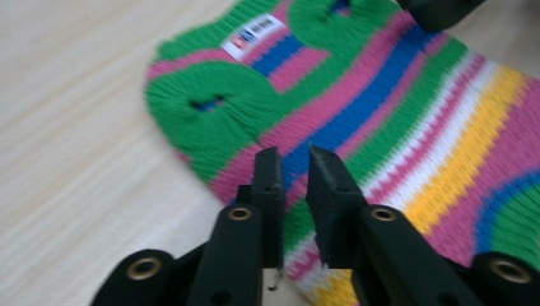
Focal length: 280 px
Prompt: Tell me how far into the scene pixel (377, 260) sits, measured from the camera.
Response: 0.059 m

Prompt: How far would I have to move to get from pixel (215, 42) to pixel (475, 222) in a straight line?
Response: 0.168 m

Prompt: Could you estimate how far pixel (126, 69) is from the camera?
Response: 0.169 m

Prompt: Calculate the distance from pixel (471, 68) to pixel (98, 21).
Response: 0.239 m

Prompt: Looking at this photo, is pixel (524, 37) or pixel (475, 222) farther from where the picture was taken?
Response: Pixel (524, 37)

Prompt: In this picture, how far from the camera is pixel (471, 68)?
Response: 0.156 m

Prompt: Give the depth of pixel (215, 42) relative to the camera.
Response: 0.172 m

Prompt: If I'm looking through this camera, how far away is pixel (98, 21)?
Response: 0.188 m

